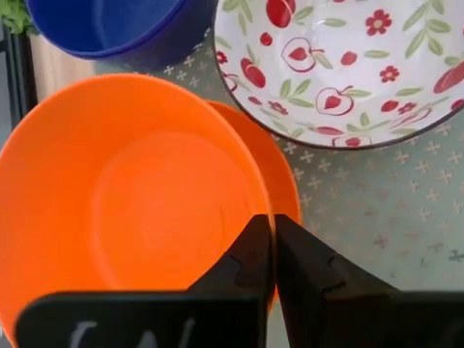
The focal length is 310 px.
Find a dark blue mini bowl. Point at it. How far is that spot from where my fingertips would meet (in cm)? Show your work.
Where the fingertips would meet: at (273, 232), depth ≈ 11.0 cm
Dark blue mini bowl: at (157, 42), depth ≈ 17.3 cm
Forward = object depth - fingertip depth = 17.3 - 11.0 = 6.3 cm
Right of the fingertips ≈ -5.9 cm
Down from the fingertips ≈ -9.4 cm
Total distance = √(forward² + right² + down²) = √(6.3² + (-5.9)² + (-9.4)²) = 12.8 cm
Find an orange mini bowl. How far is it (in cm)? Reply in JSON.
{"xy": [127, 191], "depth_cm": 15.0}
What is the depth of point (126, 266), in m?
0.15
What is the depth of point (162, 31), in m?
0.17
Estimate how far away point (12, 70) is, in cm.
46.7
